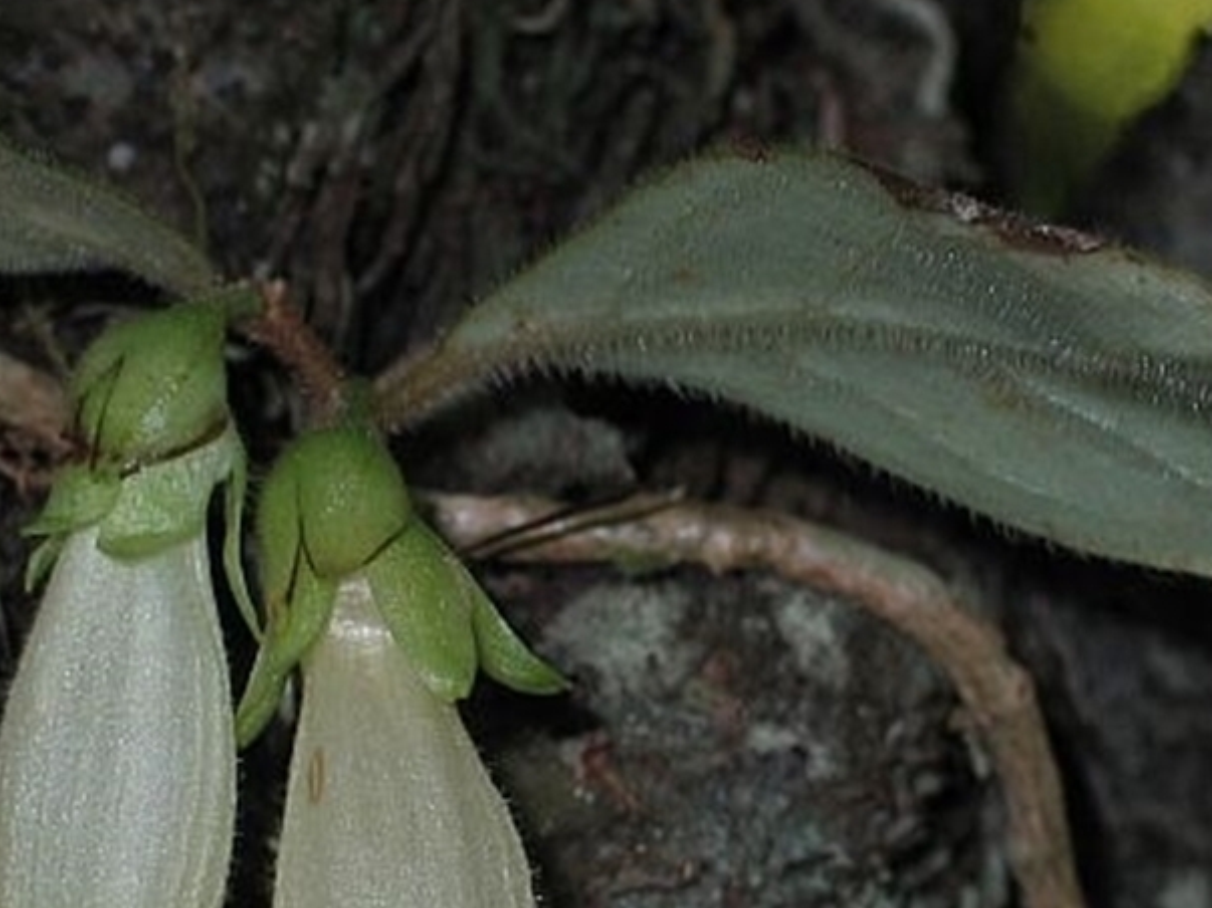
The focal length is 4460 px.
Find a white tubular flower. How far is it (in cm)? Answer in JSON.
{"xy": [115, 762], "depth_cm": 16.6}
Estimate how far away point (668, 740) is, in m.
0.19
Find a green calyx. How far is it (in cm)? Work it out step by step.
Pixel: (380, 547)
Edge pixels: (264, 483), (557, 692)
Apparent size = sqrt((557 - 264)^2 + (692 - 483)^2) = 360 px
Real size ≈ 1.4 cm
Distance = focal length * real size / apparent size = 4460 * 1.4 / 360 = 17.3 cm
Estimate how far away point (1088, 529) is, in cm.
17.4
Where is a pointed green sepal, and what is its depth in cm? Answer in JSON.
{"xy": [236, 539], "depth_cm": 17.0}
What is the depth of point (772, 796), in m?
0.20
